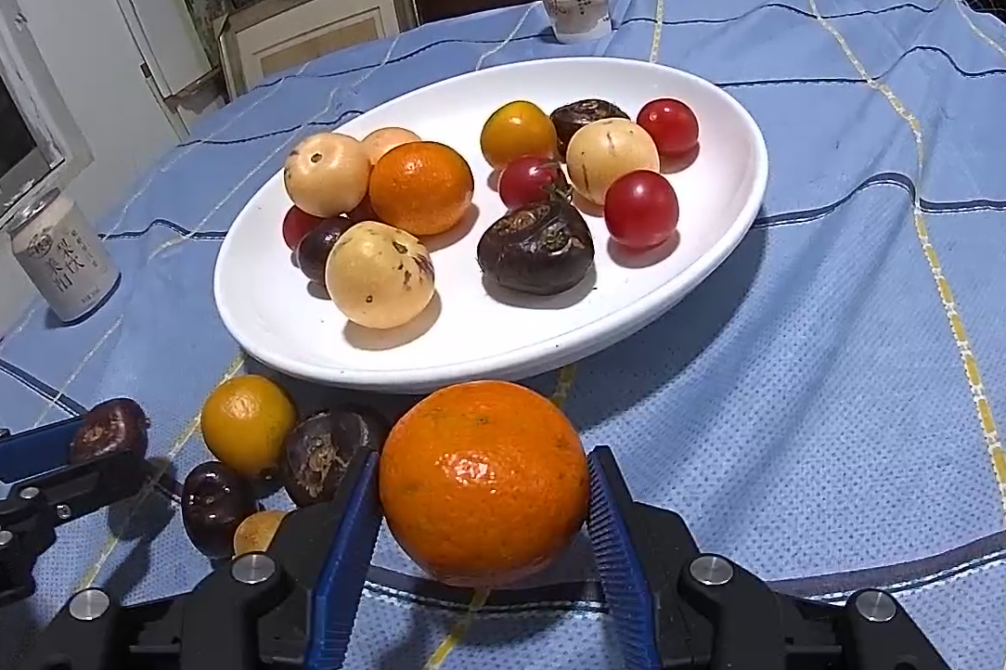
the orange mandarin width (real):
0.04 m.
